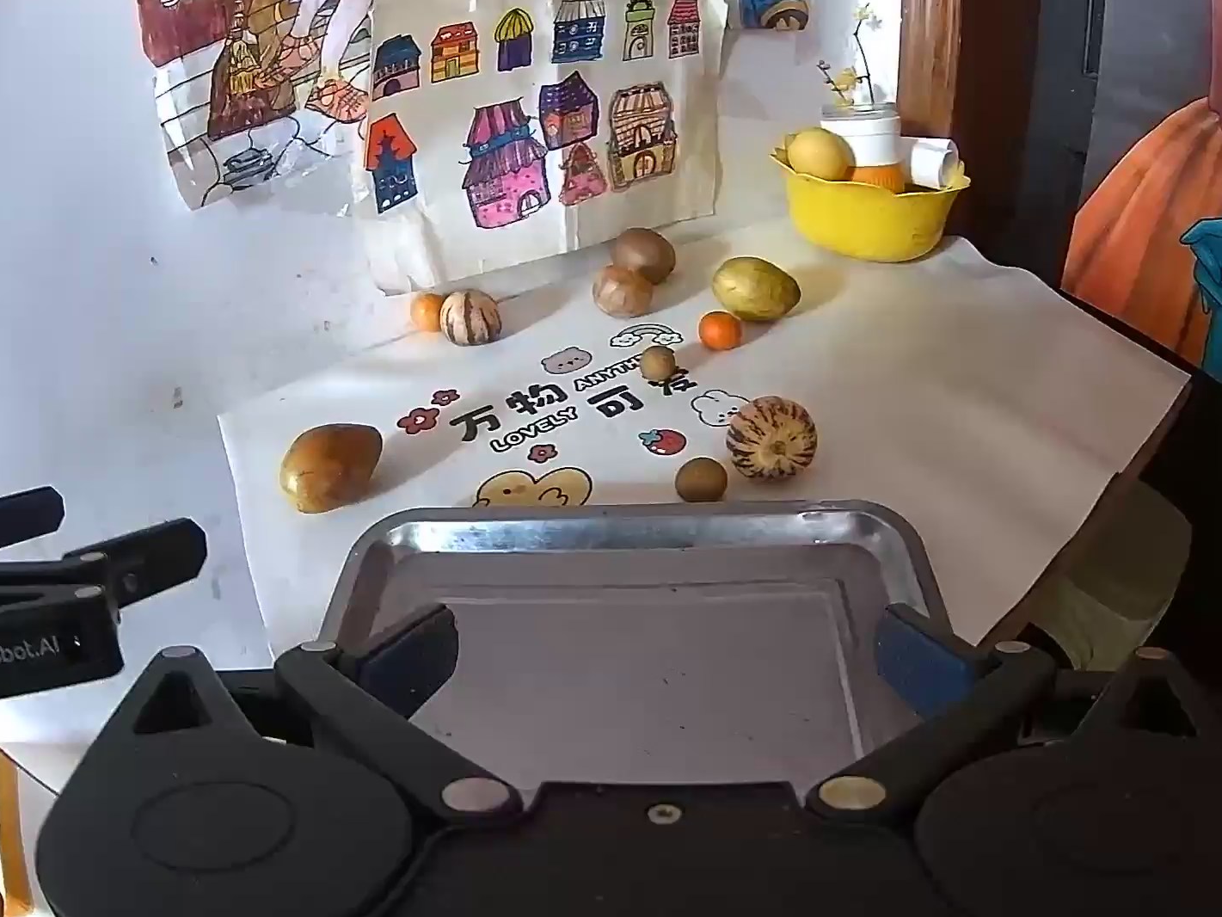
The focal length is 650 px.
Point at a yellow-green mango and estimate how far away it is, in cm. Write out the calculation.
Pixel: (755, 288)
Edges: (718, 267), (789, 311)
Size in the image = sqrt((789 - 718)^2 + (311 - 267)^2) = 84 px
Real size: about 7.0 cm
Distance from the camera = focal length * real size / size in the image = 650 * 7.0 / 84 = 54.2 cm
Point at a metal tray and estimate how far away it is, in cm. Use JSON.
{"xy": [624, 529], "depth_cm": 34.1}
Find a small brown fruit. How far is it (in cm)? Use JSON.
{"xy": [702, 479], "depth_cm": 37.0}
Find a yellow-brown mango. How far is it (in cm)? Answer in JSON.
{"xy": [329, 466], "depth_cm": 35.4}
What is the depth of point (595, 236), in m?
0.59
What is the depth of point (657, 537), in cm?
34.1
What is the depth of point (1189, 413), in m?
0.67
